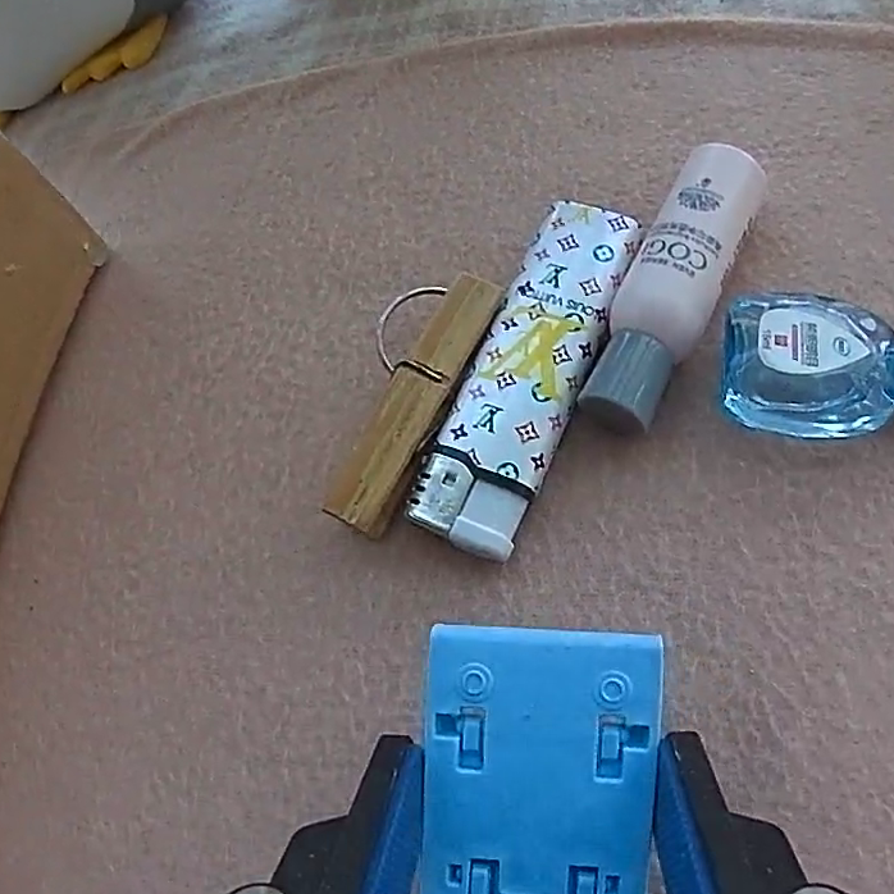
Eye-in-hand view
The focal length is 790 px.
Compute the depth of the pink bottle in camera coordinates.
Its depth is about 15.1 cm.
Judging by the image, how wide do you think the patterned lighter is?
It measures about 2.2 cm.
